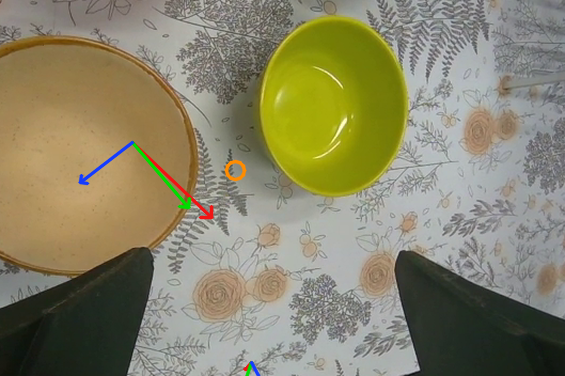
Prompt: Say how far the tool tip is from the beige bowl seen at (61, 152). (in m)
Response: 0.157 m

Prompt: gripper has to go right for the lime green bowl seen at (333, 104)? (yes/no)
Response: yes

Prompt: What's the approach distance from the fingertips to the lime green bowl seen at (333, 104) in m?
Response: 0.180 m

